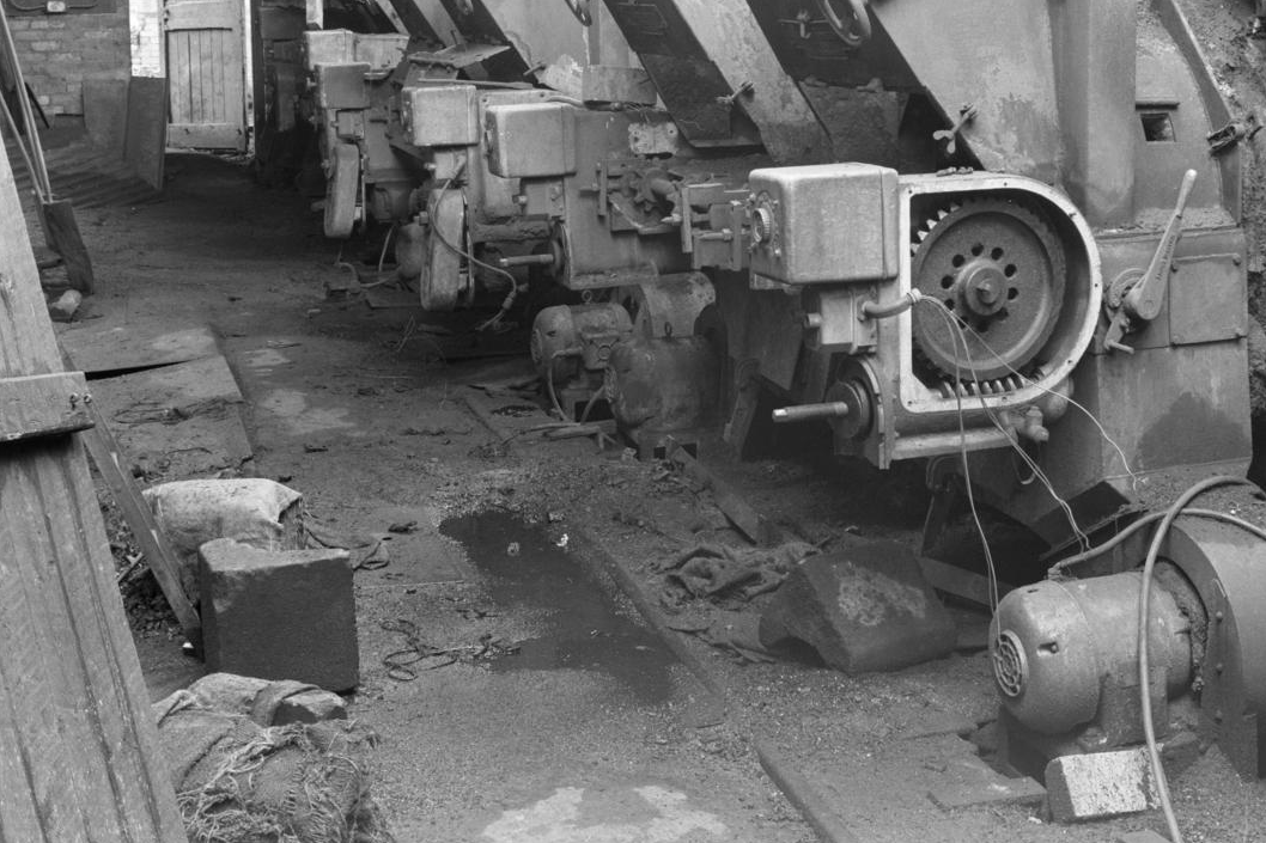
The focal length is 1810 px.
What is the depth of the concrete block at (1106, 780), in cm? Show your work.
Edge pixels: (1046, 793), (1152, 778)
Physical size ≈ 23.8 cm
Apparent size = √((1152 − 1046)² + (793 − 778)²) = 107 px
Distance from the camera = focal length × physical size ÷ apparent size = 1810 × 23.8 ÷ 107 = 402.6 cm
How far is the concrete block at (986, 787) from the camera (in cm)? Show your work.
Edge pixels: (928, 793), (1044, 787)
Physical size ≈ 27.0 cm
Apparent size = √((1044 − 928)² + (793 − 787)²) = 116 px
Distance from the camera = focal length × physical size ÷ apparent size = 1810 × 27.0 ÷ 116 = 421.3 cm
